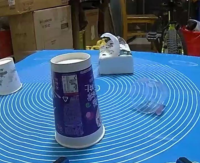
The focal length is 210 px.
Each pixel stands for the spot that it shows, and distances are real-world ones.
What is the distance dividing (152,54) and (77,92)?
52.0 cm

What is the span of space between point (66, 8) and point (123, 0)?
2.880 ft

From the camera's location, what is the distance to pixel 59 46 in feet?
4.815

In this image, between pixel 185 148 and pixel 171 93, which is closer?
pixel 185 148

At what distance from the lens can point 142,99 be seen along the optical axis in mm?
428

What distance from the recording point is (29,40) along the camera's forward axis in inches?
50.34

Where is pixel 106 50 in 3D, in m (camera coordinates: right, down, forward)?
(0.017, -0.084, 0.583)

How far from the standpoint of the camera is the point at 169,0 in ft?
3.692

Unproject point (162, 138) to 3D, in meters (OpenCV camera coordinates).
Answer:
(0.095, 0.086, 0.305)

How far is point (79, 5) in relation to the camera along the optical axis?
5.124ft

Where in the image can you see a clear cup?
(149, 95)

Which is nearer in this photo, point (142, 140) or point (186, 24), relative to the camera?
point (142, 140)

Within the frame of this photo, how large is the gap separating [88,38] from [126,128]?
1.650 meters

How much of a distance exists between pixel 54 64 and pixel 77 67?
3.3 cm

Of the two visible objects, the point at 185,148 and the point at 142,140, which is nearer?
the point at 185,148

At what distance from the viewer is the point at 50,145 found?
310 millimetres

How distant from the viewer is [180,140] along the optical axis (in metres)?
0.295

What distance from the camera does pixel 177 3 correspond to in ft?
3.691
